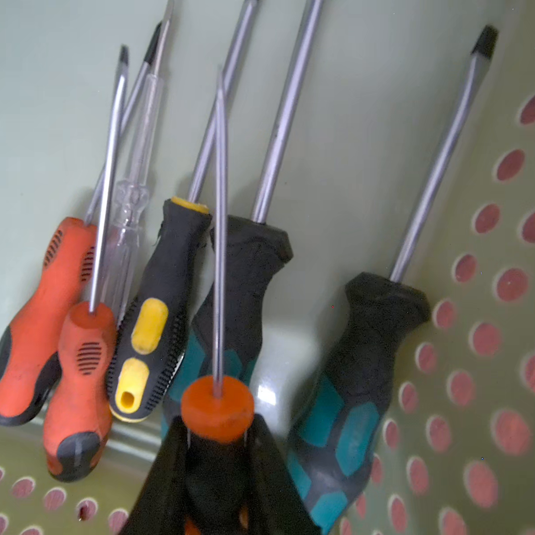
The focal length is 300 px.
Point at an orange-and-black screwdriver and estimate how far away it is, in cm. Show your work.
Location: (27, 372)
Endpoints: (9, 425), (73, 217)
Size in pixels = sqrt((73 - 9)**2 + (425 - 217)**2) = 218 px
True size ~ 8.1 cm
Depth = focal length * true size / size in pixels = 300 * 8.1 / 218 = 11.1 cm
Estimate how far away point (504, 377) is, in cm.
7.5
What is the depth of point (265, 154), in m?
0.113
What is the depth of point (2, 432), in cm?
15.0
